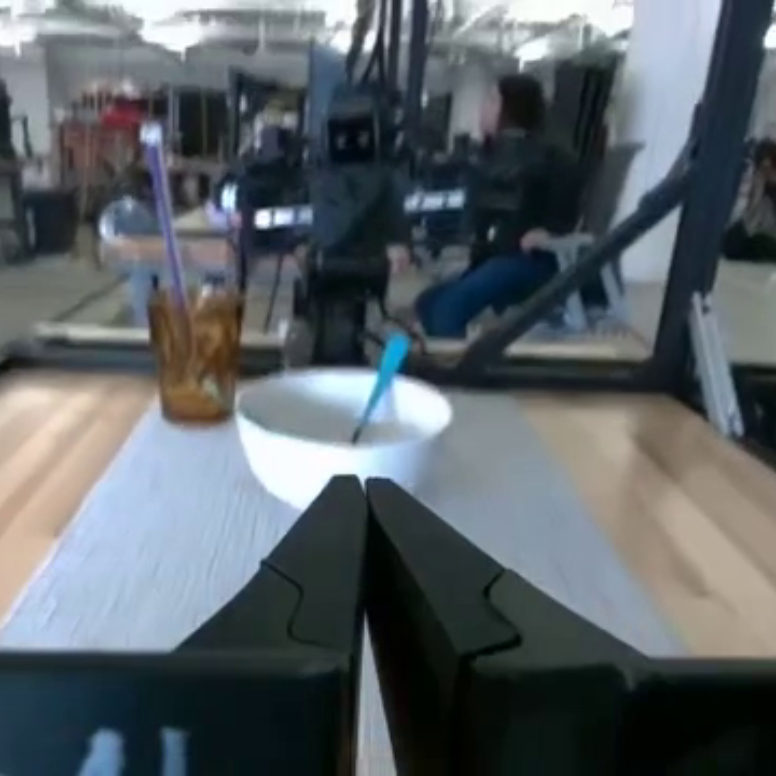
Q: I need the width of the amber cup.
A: It measures about 7.6 cm.
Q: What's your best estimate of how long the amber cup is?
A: Around 12.3 cm long.
